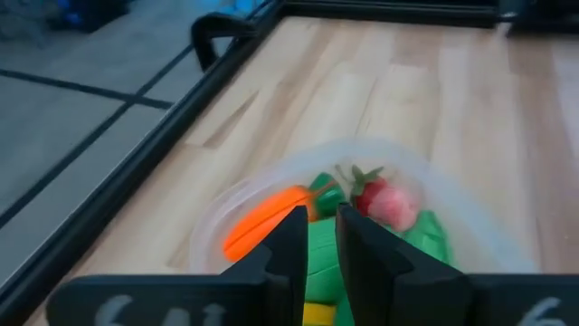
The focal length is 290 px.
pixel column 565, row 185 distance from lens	23 centimeters
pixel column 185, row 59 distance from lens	212 centimeters
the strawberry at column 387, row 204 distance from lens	19 centimeters
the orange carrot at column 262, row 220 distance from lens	19 centimeters
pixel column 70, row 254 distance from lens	23 centimeters
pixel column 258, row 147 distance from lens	29 centimeters
